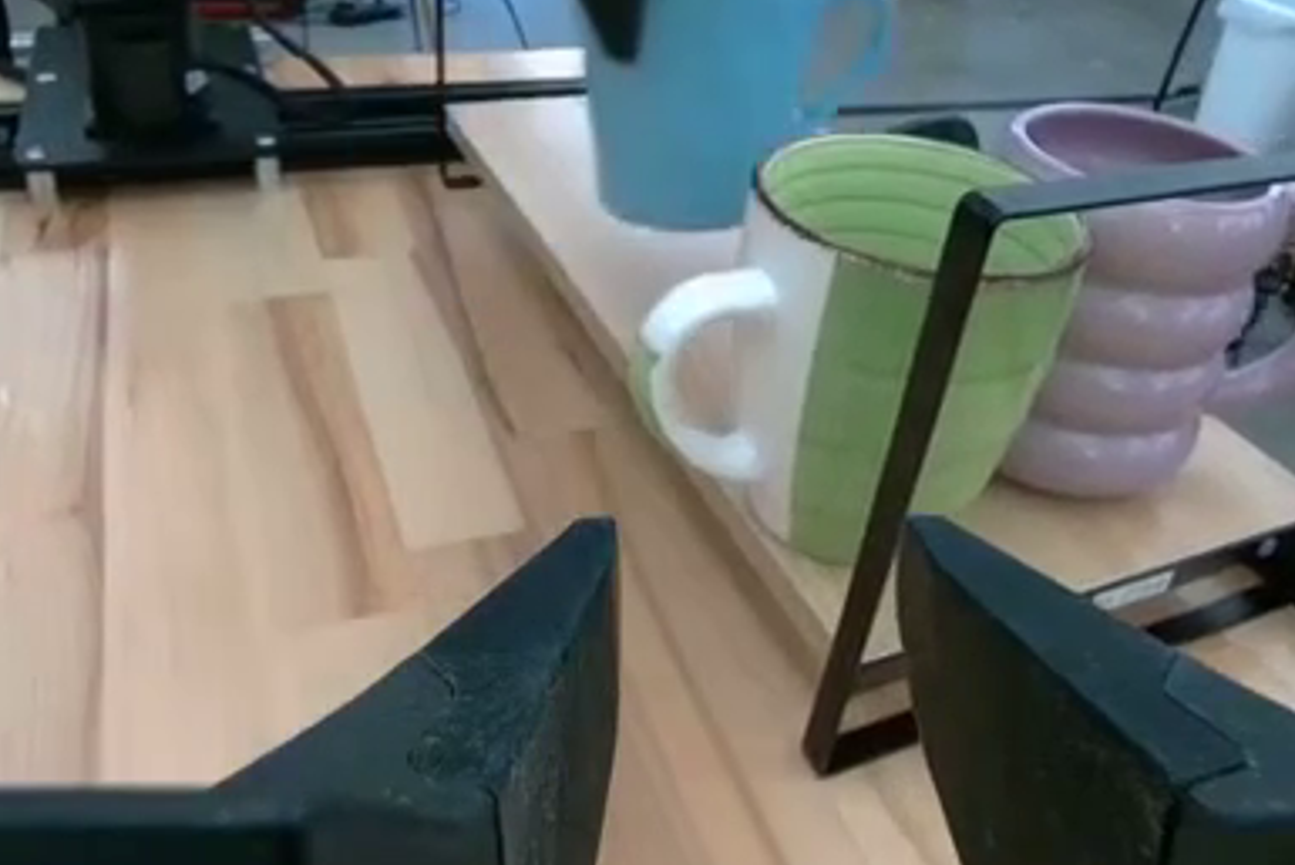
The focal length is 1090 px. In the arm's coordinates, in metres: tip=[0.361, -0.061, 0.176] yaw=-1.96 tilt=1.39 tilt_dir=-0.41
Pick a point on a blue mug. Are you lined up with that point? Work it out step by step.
Blue mug: at (711, 62)
Where the gripper would land if it went straight down: below the image
Offset right in the image ~ 0.005 m
Offset up in the image ~ 0.284 m
Image right, in the arm's axes = (cos(yaw), sin(yaw)) = (cos(-1.96), sin(-1.96)) = (-0.379, -0.925)
Image up, in the arm's axes = (-sin(yaw), cos(yaw)) = (0.925, -0.379)
Move = offset right * image right + offset up * image up = 0.005 * (-0.379, -0.925) + 0.284 * (0.925, -0.379) = (0.261, -0.112) m
New position = tip + move = (0.361, -0.061) + (0.261, -0.112) = (0.622, -0.173) m
Length of the move = sqrt(0.261**2 + (-0.112)**2) = 0.284 m
Lined up (within 0.02 m)? 0.284 >= 0.02, so no
